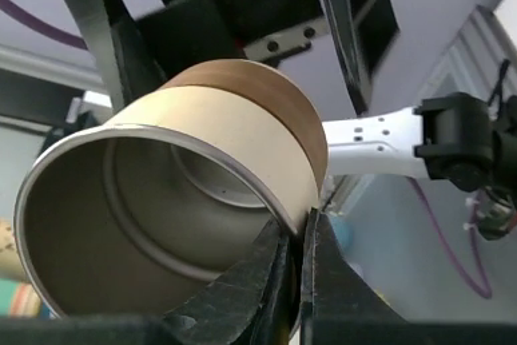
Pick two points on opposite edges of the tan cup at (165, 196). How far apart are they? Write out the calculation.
Real size ≈ 9.5 cm
Opposite edges: (28, 274), (315, 113)
Size in the image = √((315 - 28)² + (274 - 113)²) = 329 px
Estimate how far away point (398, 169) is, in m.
0.548
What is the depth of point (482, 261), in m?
0.634
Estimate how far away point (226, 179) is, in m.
0.189
